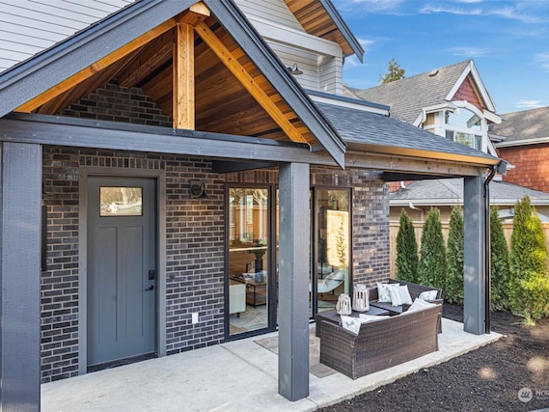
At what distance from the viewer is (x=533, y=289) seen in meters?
7.42

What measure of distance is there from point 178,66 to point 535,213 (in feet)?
24.4

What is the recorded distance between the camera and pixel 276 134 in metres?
4.28

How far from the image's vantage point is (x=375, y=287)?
7.51 metres

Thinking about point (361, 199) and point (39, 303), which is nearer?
point (39, 303)

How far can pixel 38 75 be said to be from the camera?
268 centimetres

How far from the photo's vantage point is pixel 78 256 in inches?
189

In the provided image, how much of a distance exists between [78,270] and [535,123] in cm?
1785

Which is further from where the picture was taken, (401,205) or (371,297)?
(401,205)

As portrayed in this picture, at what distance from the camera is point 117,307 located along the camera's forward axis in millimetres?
5209

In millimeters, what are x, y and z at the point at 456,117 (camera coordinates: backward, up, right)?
(-13257, 2957, 6078)

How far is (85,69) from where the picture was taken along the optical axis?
116 inches

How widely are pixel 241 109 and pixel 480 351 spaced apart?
4.73 meters

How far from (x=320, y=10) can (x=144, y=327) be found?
709 centimetres

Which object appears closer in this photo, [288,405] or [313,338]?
[288,405]

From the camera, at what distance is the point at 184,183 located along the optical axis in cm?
559

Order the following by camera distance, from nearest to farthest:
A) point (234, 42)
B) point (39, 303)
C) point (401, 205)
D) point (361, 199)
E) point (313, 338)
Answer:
point (39, 303) → point (234, 42) → point (313, 338) → point (361, 199) → point (401, 205)

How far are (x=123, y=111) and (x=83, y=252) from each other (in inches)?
72.6

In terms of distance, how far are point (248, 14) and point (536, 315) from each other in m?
8.05

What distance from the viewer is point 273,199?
6.45 meters

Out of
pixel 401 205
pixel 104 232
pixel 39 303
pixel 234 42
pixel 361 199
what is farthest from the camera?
pixel 401 205

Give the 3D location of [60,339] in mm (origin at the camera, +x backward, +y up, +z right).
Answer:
(-4692, -1546, -2486)

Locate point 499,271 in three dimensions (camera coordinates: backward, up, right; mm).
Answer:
(-7907, -1306, 4476)
